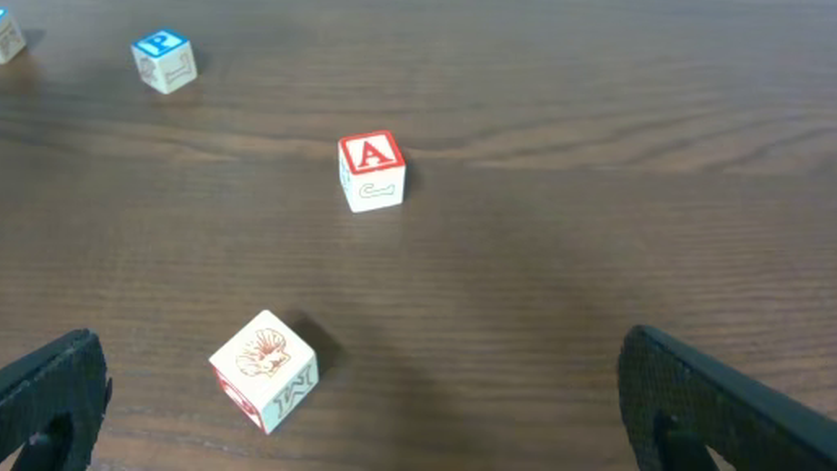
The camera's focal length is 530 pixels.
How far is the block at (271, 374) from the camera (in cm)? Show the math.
Actual size ≈ 3.8 cm
Endpoints: (233, 336), (299, 402)
Apparent size = √((299 − 233)² + (402 − 336)²) = 93 px
Distance from the camera = focal length × actual size ÷ apparent size = 530 × 3.8 ÷ 93 = 21.7 cm
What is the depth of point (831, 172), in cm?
31.4
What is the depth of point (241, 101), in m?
0.364
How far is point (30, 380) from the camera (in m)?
0.079
